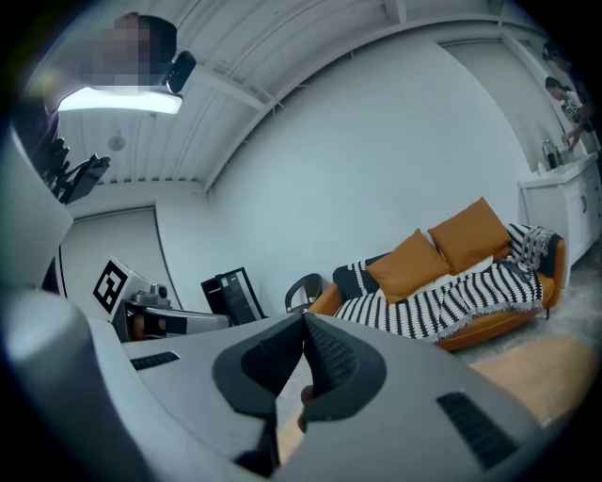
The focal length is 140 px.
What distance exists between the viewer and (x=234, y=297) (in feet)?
5.464

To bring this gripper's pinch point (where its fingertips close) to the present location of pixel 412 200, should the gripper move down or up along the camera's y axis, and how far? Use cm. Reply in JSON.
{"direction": "up", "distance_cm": 41.0}

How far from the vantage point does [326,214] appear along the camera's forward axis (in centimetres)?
139.3

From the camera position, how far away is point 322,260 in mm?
1517

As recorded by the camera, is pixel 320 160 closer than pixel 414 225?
No

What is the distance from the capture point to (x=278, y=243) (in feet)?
5.861

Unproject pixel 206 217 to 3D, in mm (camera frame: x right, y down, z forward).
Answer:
(-1857, -484, 2341)

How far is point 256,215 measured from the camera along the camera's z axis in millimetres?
1911

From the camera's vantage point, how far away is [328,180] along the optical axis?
51.70 inches

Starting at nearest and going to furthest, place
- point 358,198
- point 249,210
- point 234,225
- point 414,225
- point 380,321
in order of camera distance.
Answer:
1. point 380,321
2. point 414,225
3. point 358,198
4. point 249,210
5. point 234,225

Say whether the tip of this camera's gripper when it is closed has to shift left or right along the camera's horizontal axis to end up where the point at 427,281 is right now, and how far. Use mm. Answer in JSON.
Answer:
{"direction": "right", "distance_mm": 816}

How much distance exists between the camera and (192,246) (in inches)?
79.96

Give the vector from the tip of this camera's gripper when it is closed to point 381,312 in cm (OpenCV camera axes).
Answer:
(51.2, 40.3, 73.2)

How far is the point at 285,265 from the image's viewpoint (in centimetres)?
180.4

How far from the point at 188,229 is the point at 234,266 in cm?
105.7

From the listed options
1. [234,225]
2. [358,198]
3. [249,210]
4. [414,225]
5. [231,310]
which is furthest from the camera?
[234,225]

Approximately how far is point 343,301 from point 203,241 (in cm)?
241.4

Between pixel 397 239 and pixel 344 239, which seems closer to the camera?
pixel 397 239

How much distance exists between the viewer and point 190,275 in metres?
1.895

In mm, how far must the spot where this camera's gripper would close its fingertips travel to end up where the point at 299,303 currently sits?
1840

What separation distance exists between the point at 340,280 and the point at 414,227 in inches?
31.98

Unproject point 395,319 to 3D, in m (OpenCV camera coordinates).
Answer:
(0.530, 0.447, 0.705)

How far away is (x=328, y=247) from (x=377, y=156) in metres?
0.963

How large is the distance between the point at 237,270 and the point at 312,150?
1.715m

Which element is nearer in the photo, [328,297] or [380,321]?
[380,321]

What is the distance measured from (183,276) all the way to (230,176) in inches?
70.13

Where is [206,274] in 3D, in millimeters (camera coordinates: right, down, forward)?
(-1664, 513, 2090)
